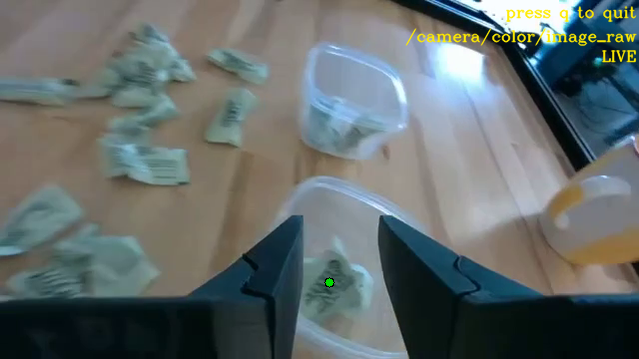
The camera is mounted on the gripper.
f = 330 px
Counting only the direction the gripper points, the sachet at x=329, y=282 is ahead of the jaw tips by 60 millimeters.
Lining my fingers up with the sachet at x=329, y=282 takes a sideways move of 4 millimeters to the left.
